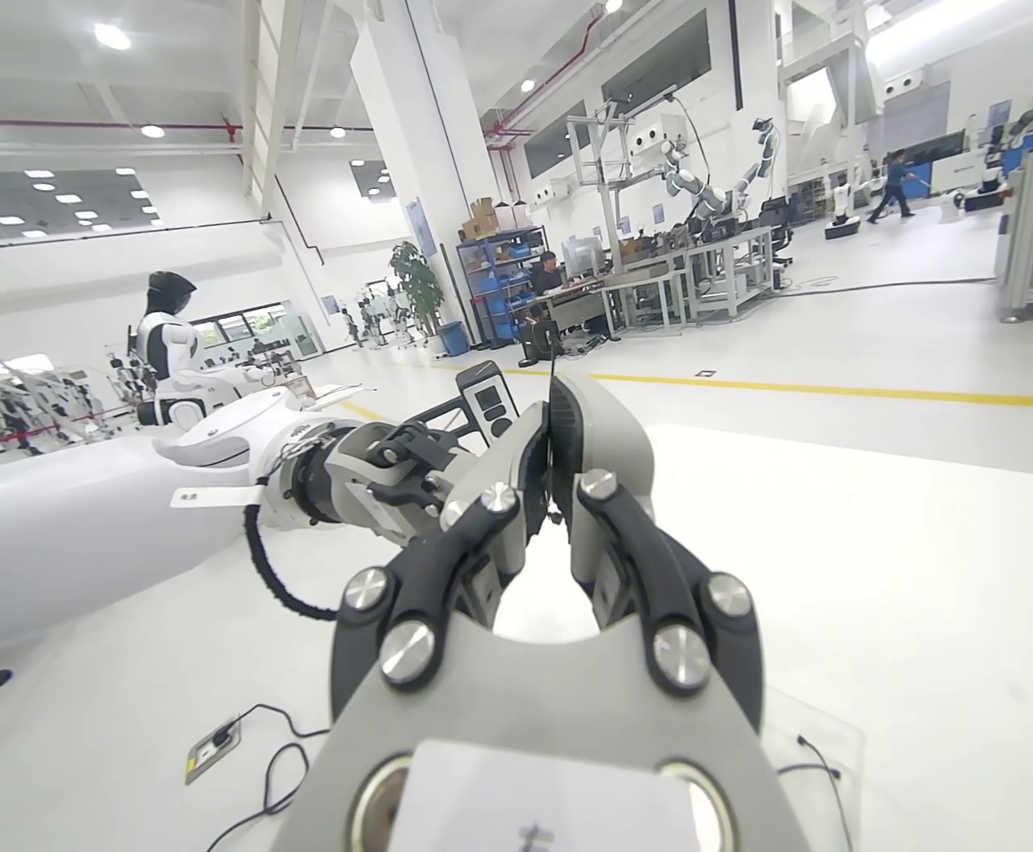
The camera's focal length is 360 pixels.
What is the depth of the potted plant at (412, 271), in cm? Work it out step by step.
Actual span ≈ 126.3 cm
Edge pixels: (399, 245), (437, 319)
Span in the image = √((437 - 399)² + (319 - 245)²) = 83 px
Distance = focal length · actual span / span in the image = 360 · 126.3 / 83 = 547.8 cm
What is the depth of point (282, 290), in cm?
647.3
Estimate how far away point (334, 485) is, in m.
0.200
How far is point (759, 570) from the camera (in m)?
0.391
